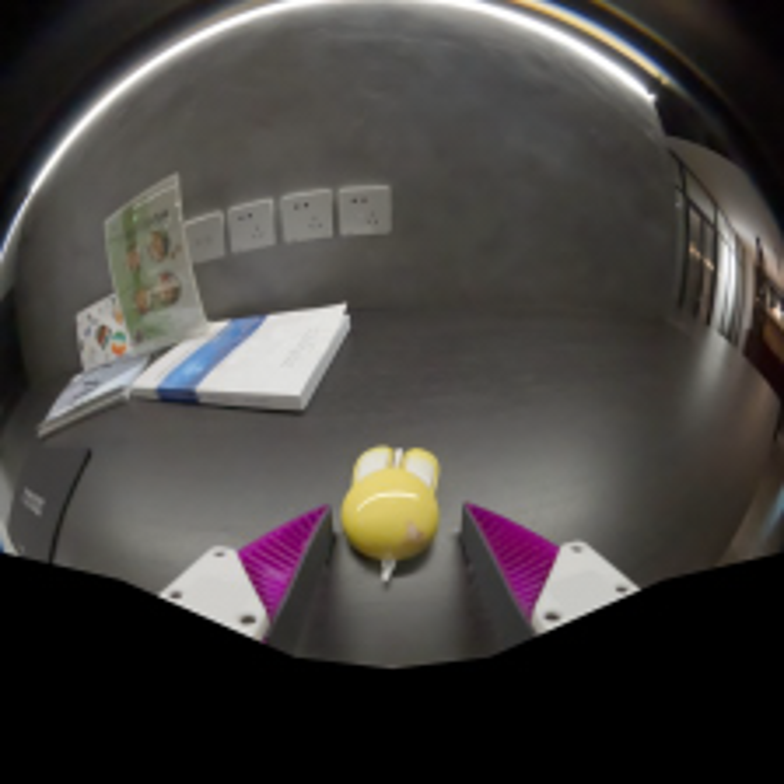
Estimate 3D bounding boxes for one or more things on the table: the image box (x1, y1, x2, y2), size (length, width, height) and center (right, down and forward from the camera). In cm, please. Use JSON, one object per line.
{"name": "yellow computer mouse", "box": [343, 444, 441, 581], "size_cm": [8.5, 5.6, 4.1], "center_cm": [0.0, 7.2, 18.6]}

